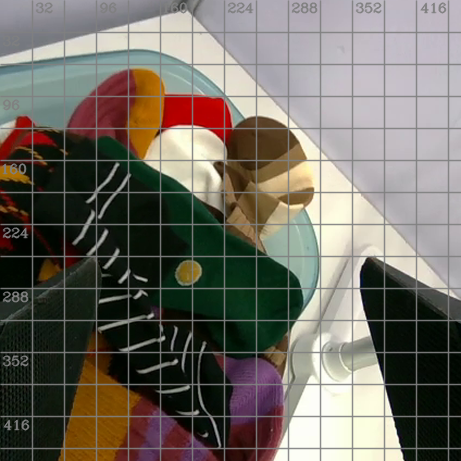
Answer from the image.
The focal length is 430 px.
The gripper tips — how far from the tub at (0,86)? Roughly 20.7 centimetres
